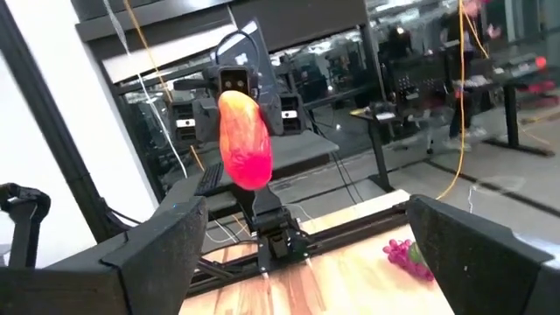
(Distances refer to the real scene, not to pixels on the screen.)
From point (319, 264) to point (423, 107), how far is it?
6.943ft

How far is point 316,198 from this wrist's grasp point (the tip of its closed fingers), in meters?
3.047

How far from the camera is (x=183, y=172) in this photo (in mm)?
3691

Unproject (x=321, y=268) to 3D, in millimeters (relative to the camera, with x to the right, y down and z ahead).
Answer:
(81, 256, 649)

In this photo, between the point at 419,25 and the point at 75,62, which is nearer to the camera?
the point at 75,62

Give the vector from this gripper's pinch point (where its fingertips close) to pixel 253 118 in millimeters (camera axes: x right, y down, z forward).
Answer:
(-50, -65, 233)

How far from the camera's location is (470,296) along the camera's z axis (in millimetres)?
76

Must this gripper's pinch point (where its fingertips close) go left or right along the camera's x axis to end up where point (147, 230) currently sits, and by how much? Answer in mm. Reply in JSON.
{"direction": "left", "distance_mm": 47}

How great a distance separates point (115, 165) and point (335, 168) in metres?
2.660

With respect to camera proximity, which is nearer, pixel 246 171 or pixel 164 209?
pixel 246 171

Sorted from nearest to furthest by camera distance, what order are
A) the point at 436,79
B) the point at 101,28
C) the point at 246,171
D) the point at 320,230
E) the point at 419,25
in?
the point at 246,171
the point at 320,230
the point at 436,79
the point at 101,28
the point at 419,25

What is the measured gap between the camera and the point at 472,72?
2621 mm

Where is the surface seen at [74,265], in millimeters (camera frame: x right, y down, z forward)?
(-43, 22, 56)

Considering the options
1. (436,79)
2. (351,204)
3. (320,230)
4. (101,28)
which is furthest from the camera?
(101,28)

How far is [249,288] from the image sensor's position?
650mm

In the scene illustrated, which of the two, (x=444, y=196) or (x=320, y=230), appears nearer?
(x=320, y=230)

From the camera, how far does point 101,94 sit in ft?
10.413

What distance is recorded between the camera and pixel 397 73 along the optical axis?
2.279 meters

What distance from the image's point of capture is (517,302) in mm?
63

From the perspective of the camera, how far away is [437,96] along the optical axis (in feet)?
7.726

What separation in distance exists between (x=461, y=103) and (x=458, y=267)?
2.744m

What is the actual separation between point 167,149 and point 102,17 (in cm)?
163.0

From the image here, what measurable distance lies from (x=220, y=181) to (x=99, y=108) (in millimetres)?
2781

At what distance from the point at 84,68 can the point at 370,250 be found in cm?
357.7

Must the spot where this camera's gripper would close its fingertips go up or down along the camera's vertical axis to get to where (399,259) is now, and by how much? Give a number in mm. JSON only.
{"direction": "down", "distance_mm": 189}

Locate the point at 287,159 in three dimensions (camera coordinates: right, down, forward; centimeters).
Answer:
(0.5, 1.0, 110.6)

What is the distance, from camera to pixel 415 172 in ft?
10.083
